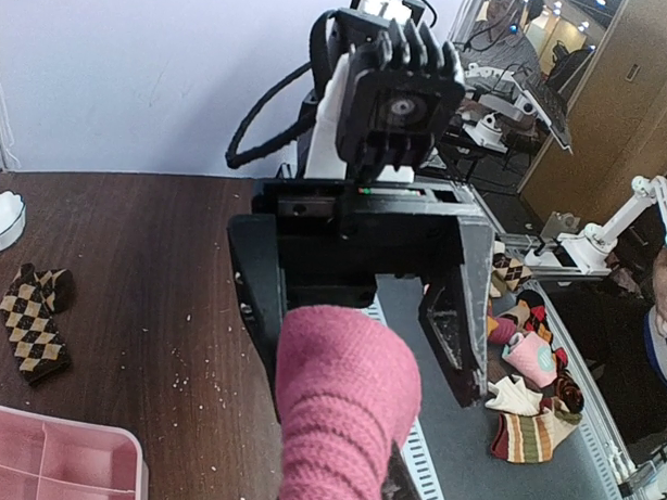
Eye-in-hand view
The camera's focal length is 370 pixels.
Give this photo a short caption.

Robot gripper above a table with socks

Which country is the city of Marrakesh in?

Marrakesh is in Morocco.

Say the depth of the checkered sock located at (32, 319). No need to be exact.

41 cm.

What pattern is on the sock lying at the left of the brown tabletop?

It has a diamond-shaped argyle pattern in tan and black.

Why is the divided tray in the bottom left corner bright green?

The divided tray is actually pink, not green.

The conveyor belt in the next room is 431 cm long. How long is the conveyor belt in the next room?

The conveyor belt in the next room is 431 cm long.

